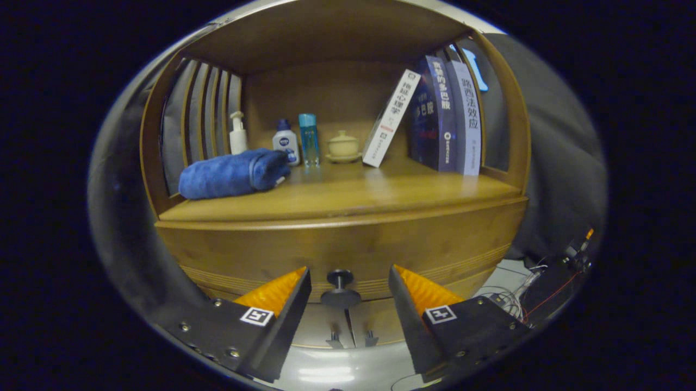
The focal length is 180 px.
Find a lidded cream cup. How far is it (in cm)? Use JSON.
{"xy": [343, 146], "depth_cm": 36.2}
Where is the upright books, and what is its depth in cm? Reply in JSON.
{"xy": [448, 117], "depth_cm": 23.4}
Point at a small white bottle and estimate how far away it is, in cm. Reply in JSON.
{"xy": [286, 142], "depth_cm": 38.1}
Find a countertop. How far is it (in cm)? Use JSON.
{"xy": [348, 193], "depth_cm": 19.0}
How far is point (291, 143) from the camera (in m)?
0.385
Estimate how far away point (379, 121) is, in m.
0.304
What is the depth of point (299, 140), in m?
0.420
